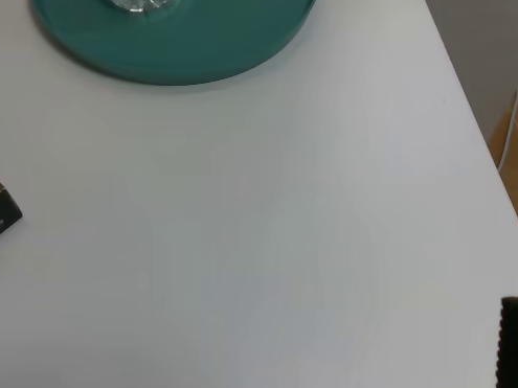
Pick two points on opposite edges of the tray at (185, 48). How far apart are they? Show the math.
Actual size ≈ 16.9 cm
Edges: (41, 30), (298, 30)
Size in pixels = 298 - 41 = 257 px
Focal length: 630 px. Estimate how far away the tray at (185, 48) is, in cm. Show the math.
Distance from the camera = focal length × actual size / size in pixels = 630 × 16.9 / 257 = 41.4 cm
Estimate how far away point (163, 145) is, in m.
0.372
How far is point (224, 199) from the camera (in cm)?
35.4
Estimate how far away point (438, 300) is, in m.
0.325
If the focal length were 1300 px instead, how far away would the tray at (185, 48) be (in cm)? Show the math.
Distance from the camera = focal length × actual size / size in pixels = 1300 × 16.9 / 257 = 85.5 cm
